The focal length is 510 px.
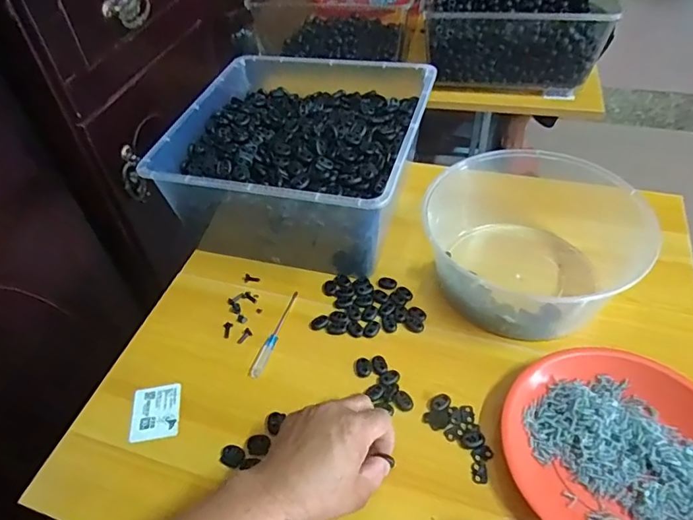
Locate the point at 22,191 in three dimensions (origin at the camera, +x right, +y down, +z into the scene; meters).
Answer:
(-0.369, -0.079, 0.562)

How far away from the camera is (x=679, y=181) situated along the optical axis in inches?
69.50

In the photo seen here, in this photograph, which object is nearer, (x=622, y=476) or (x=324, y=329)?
(x=622, y=476)

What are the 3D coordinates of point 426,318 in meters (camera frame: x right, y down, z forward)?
(0.090, 0.066, 0.579)

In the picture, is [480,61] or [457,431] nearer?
[457,431]

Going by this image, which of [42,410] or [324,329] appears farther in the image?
[42,410]

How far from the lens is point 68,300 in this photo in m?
0.656

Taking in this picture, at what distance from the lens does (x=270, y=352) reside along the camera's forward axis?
0.559 meters

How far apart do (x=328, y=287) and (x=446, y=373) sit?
175 mm

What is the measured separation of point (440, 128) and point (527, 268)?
4.168 feet

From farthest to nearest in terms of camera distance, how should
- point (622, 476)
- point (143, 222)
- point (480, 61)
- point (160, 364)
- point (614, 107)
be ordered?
point (614, 107), point (480, 61), point (143, 222), point (160, 364), point (622, 476)

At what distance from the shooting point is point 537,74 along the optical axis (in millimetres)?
888

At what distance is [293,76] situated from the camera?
798 millimetres

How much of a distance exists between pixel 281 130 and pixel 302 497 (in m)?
0.472

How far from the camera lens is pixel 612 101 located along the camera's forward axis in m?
1.938

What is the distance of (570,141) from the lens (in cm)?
182.0

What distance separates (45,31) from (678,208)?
78.3 centimetres

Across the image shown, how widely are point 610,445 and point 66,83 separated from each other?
26.49 inches

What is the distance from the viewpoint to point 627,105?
1.898 metres

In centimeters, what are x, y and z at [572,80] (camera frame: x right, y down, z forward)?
(37.9, -30.3, 88.1)

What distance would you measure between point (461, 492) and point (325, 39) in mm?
933

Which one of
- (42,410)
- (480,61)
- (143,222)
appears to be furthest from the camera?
(480,61)

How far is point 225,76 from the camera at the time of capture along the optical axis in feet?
2.439
